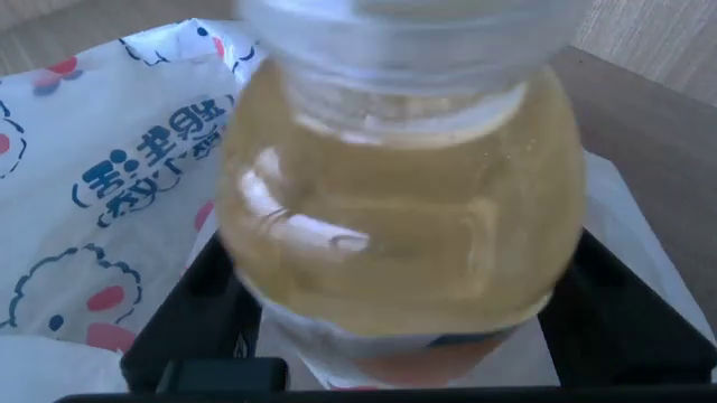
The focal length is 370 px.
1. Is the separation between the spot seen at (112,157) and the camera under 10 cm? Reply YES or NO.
NO
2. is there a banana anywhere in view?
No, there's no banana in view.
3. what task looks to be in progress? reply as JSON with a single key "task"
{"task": "gripping or handling a bottle of pale yellow liquid"}
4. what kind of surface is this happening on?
It looks like a brownish wood-look surface, partly covered by white printed packaging.
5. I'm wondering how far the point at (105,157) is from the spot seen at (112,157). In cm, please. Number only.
0.4
